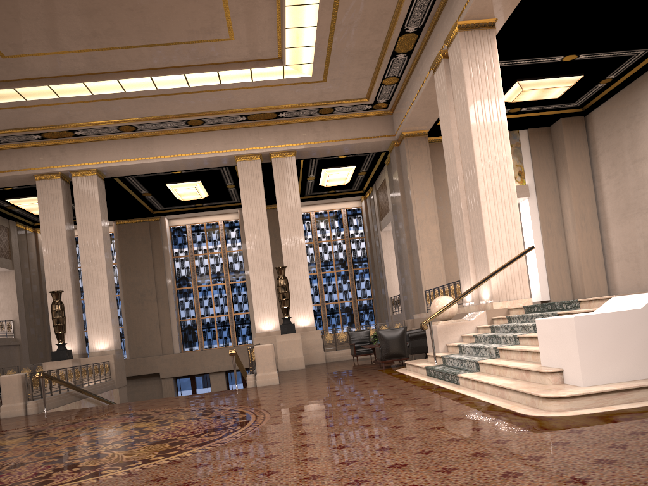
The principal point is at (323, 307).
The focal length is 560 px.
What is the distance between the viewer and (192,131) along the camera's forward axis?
16252 millimetres

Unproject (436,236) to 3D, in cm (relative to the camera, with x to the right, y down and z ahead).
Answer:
(325, -203, 1603)

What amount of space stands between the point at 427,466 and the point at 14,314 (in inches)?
814

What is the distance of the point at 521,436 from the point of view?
4.16 metres

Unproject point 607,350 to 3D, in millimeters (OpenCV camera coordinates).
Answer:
(2668, 408, 5253)

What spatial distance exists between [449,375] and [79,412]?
21.7 feet

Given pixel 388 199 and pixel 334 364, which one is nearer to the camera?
pixel 334 364

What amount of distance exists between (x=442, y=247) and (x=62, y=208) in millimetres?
11165

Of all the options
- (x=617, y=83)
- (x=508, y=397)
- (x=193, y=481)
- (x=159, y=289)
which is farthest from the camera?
(x=159, y=289)

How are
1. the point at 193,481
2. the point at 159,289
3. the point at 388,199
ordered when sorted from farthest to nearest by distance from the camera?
the point at 159,289, the point at 388,199, the point at 193,481

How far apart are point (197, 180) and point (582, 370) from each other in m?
16.0

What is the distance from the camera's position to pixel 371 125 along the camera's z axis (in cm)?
1663

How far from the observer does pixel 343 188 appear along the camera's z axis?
882 inches

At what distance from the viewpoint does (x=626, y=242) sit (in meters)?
15.3

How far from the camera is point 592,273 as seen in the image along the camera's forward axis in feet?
53.5

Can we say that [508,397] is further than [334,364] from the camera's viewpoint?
No

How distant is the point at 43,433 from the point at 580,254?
48.1 feet

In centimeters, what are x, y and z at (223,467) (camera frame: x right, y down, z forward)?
(-78, 124, 430)

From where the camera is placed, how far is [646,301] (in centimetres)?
536

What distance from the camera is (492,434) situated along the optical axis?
4.36 meters

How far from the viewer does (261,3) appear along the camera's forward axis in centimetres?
1090

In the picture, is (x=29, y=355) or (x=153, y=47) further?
(x=29, y=355)

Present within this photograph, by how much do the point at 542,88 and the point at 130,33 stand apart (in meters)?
9.75
